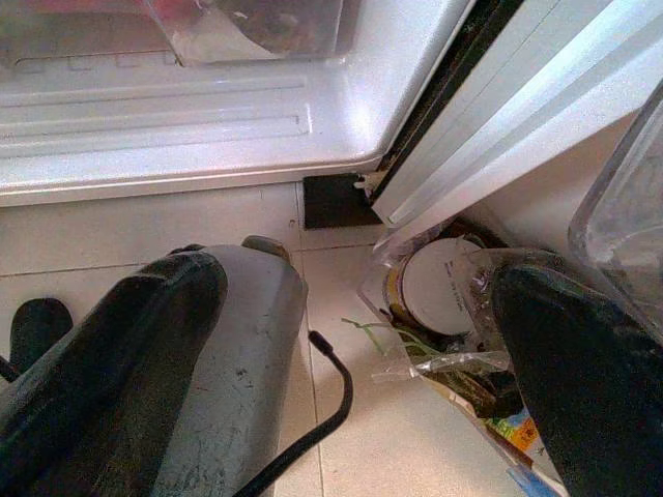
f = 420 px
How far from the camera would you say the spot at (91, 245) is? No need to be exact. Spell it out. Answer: Fifty centimetres
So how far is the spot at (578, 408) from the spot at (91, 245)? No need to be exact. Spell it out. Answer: Fifty-five centimetres
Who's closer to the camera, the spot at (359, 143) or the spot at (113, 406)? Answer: The spot at (113, 406)
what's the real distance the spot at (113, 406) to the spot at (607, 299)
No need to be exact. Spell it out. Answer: Eight centimetres
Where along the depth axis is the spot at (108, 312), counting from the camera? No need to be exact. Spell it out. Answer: Six centimetres
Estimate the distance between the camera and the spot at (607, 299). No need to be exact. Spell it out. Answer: Seven centimetres
